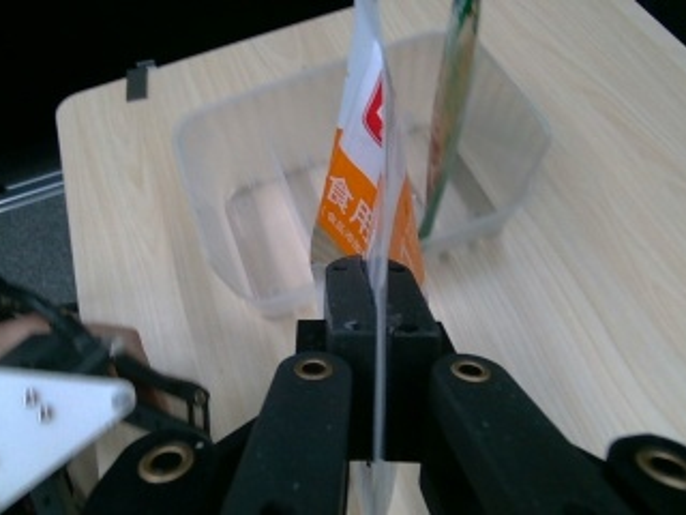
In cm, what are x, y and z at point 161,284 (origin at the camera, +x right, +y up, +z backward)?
(-14.6, -2.2, -36.7)

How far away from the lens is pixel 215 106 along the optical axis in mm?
330

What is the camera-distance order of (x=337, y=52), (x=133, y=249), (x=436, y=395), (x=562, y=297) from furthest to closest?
(x=337, y=52) > (x=133, y=249) > (x=562, y=297) > (x=436, y=395)

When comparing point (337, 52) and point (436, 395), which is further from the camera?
point (337, 52)

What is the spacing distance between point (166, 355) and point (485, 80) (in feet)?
1.03

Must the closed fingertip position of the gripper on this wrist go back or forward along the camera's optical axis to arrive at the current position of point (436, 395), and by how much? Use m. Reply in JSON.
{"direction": "back", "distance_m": 0.044}

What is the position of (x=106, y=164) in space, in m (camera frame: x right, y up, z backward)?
(-0.222, 0.088, -0.423)

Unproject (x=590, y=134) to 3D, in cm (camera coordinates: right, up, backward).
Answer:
(21.9, 11.0, -42.5)

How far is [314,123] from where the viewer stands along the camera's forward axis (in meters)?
0.38

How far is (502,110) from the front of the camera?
1.138ft

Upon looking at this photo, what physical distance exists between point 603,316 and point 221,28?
1038 millimetres

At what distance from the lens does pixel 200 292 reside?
1.193ft

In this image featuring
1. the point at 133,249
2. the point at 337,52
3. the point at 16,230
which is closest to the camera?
the point at 133,249

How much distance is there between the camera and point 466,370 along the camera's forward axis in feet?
0.24

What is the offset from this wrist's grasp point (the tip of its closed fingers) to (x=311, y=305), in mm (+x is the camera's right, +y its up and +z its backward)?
(-27, -30, -241)

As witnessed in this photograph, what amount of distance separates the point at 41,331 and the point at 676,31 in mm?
1636

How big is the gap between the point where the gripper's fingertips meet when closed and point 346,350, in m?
0.04

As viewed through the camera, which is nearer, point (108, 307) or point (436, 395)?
point (436, 395)

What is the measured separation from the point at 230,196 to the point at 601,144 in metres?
0.33

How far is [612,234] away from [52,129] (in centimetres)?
115.9

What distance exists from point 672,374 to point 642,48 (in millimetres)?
327

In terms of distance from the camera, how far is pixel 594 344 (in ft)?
1.11

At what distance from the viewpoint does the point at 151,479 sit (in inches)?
2.01

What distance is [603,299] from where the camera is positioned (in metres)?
0.35

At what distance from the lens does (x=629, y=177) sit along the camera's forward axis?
1.321ft

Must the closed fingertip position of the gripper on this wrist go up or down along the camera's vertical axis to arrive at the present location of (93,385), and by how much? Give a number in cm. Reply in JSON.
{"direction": "down", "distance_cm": 3.8}

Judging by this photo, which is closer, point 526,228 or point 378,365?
point 378,365
